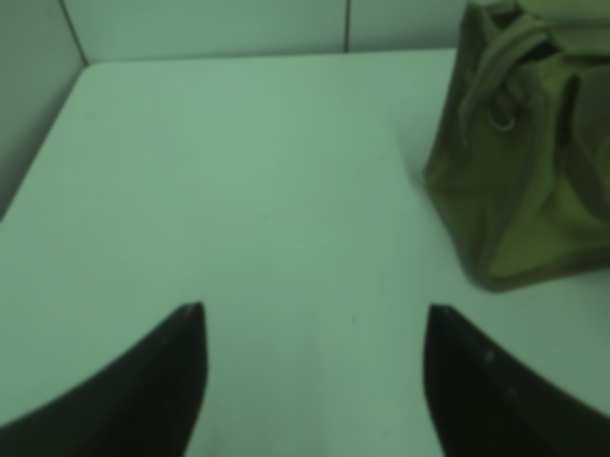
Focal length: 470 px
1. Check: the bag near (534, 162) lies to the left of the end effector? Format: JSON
{"value": false}
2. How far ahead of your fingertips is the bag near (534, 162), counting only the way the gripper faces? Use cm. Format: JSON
{"value_cm": 22.0}
